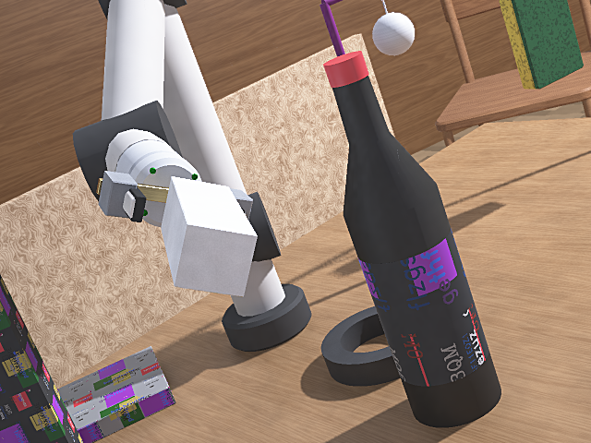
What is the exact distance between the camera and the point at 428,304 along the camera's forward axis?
26.50 inches

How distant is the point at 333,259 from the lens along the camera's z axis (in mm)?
1137

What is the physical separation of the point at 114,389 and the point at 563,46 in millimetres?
653

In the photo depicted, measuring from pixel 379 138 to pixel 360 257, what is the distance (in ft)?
0.309

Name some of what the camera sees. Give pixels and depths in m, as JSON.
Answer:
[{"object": "block", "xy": [207, 238], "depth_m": 0.542}, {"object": "ball", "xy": [393, 34], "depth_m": 0.968}]

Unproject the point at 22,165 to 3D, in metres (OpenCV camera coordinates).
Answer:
(-1.022, -0.209, 3.326)

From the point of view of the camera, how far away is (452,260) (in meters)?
0.678

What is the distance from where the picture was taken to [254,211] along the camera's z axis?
0.933 m

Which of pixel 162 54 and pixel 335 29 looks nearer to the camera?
pixel 162 54

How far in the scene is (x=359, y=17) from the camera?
3.712m

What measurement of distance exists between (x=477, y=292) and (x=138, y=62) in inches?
16.11

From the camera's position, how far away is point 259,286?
0.956 m

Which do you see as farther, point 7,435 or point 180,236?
point 7,435

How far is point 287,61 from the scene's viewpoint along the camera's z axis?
3631 mm

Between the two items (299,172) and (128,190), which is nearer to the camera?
(128,190)

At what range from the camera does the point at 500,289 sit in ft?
2.956

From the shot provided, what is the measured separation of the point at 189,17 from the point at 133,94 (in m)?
2.738

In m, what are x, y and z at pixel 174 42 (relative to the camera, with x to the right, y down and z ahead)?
(-0.124, -0.183, 0.908)
